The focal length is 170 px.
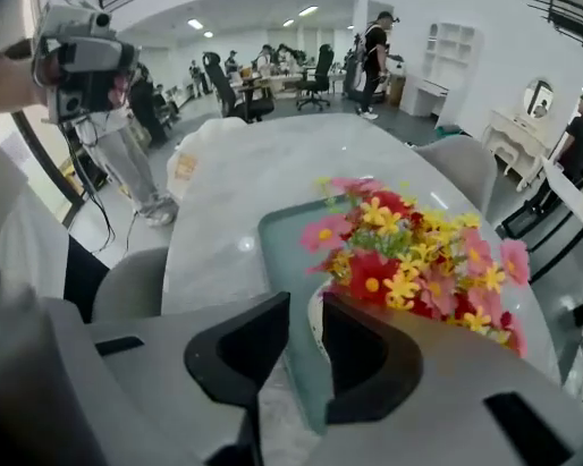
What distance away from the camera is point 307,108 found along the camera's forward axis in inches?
107.62

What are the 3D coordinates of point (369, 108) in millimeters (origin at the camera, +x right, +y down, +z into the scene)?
(1451, -2349, 2526)

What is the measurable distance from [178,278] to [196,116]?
446.6 cm

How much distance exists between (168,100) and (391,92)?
5.96 metres

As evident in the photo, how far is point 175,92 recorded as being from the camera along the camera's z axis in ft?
11.95

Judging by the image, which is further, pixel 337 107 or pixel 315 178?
pixel 337 107

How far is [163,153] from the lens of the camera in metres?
2.27

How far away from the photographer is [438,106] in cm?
216.9

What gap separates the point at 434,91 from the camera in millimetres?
1627

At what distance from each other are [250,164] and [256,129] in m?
0.25

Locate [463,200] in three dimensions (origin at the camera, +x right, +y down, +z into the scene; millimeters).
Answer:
(430, -70, 304)

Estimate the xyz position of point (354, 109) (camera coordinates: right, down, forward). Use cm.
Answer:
(117.4, -234.3, 261.4)

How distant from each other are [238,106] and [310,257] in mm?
2322

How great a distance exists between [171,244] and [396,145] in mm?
674

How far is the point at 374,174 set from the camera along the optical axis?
0.38 m

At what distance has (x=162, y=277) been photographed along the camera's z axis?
0.29 metres

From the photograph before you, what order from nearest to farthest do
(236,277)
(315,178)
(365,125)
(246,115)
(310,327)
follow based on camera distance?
(310,327)
(236,277)
(315,178)
(365,125)
(246,115)

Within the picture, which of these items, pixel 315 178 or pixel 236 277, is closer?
pixel 236 277

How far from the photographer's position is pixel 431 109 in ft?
7.51

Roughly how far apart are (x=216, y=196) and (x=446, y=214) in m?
0.53

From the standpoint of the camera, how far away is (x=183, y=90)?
374.1 cm

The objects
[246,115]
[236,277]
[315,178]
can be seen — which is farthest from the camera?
[246,115]

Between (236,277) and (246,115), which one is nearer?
(236,277)
